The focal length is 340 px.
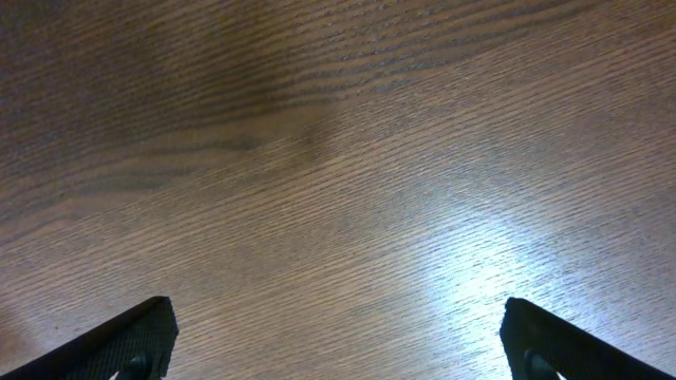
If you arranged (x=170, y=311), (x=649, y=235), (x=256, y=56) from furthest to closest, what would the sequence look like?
(x=649, y=235)
(x=256, y=56)
(x=170, y=311)

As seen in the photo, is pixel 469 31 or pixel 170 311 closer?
pixel 170 311

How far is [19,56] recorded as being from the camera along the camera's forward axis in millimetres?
156

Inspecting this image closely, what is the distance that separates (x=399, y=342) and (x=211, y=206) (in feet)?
0.414

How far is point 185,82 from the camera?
161 mm

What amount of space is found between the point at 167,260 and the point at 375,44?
5.91 inches

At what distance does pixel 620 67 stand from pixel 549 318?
0.506ft

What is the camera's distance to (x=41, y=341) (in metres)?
0.184

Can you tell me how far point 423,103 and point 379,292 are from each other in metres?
0.101

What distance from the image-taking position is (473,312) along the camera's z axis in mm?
188

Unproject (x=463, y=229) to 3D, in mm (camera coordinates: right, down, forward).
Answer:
(67, 21, 179)

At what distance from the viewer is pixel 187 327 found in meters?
0.185

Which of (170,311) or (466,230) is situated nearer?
(170,311)

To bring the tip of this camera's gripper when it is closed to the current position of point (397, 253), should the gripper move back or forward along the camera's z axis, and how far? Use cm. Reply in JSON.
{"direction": "forward", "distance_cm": 8.6}

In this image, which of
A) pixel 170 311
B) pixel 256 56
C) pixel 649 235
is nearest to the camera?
pixel 170 311

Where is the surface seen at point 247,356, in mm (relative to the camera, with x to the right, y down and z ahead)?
(-49, 93, 190)

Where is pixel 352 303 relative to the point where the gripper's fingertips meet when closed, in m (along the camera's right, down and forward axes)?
(0.010, 0.027, 0.090)

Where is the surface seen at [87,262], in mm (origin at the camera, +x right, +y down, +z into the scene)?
(-129, 38, 176)

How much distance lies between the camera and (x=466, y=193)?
0.574 feet

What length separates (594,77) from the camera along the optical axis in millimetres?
166

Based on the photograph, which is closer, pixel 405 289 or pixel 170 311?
pixel 170 311

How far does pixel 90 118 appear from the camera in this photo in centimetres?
16.3

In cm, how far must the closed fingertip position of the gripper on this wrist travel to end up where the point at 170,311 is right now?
4.5

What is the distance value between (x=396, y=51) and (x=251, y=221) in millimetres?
109

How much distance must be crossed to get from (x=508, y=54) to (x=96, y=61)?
194mm

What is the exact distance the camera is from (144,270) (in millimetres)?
178

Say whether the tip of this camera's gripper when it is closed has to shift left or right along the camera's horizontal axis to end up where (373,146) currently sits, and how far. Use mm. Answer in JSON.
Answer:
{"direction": "right", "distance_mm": 19}
